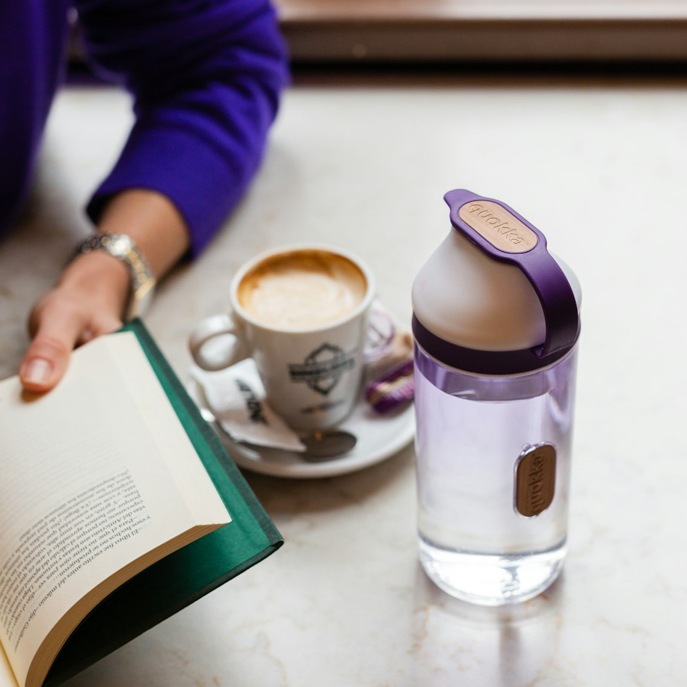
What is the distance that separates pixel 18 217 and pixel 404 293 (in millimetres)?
507

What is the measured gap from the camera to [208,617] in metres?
0.58

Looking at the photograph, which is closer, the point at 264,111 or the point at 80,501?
the point at 80,501

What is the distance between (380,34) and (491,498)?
91cm

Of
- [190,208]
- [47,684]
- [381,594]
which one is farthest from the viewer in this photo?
[190,208]

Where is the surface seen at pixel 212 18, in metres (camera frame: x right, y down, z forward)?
(-0.16, -0.40, 1.03)

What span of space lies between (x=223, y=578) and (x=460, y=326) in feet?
0.69

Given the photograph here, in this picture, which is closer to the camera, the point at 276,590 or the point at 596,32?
the point at 276,590

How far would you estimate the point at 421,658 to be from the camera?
0.54 meters

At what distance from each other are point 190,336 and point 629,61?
857 millimetres

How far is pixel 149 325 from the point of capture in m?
0.85

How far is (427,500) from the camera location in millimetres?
556

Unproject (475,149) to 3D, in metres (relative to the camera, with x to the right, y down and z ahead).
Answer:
(0.17, -0.25, 1.08)

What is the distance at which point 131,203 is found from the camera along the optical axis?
2.98 ft

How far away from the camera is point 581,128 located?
3.65ft

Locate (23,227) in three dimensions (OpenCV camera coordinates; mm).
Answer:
(-386, -140, 1022)

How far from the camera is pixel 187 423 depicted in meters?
0.60

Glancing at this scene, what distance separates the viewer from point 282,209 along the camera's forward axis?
101cm

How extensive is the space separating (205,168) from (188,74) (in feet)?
0.55

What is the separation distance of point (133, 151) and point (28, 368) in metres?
0.41

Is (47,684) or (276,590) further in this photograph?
(276,590)

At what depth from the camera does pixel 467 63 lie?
125cm

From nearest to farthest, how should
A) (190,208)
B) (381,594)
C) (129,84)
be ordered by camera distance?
1. (381,594)
2. (190,208)
3. (129,84)
